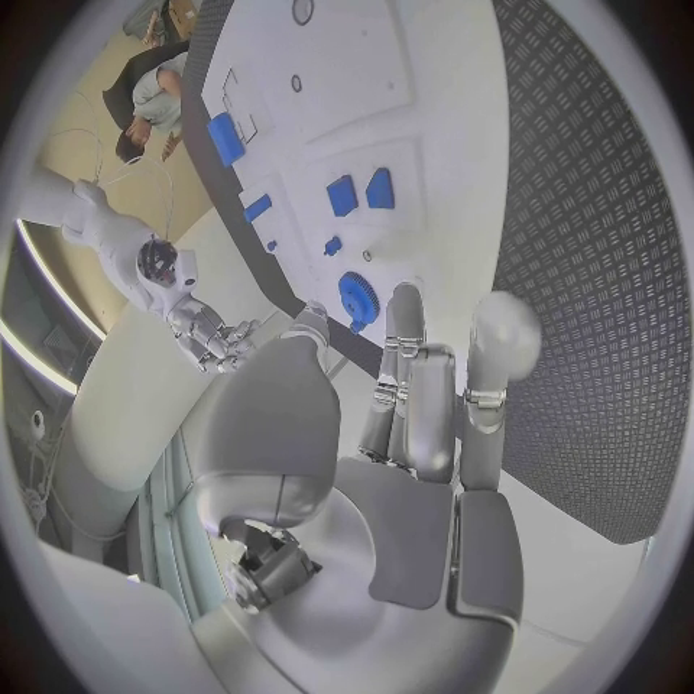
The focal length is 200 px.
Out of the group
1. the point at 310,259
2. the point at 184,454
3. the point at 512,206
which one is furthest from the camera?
the point at 184,454

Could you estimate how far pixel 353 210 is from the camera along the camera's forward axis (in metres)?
0.15

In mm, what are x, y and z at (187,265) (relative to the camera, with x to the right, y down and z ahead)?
(-273, -113, 253)

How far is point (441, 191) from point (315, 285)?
24.2 cm

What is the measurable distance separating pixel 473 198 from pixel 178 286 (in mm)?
389

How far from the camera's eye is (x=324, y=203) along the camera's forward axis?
17.5cm

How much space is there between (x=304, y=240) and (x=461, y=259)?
0.665ft

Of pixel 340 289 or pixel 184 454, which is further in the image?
pixel 184 454

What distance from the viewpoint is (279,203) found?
21.4 cm

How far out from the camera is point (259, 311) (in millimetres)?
1406

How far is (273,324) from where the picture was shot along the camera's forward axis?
5.057ft

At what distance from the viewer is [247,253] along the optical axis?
53.3 cm

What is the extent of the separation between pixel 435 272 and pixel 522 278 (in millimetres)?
66

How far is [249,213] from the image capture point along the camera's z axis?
210mm

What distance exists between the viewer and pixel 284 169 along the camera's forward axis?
18.2 cm

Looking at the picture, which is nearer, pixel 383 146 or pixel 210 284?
pixel 383 146

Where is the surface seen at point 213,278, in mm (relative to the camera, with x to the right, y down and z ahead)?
(-1022, -427, 1229)

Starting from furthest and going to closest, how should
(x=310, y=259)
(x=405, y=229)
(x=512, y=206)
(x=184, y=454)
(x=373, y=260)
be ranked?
1. (x=184, y=454)
2. (x=310, y=259)
3. (x=373, y=260)
4. (x=405, y=229)
5. (x=512, y=206)

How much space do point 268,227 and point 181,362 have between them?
3.550 ft

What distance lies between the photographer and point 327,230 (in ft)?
0.67

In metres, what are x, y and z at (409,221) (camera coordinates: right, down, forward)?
(0.042, -0.072, 0.124)

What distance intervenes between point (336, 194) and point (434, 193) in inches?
2.79
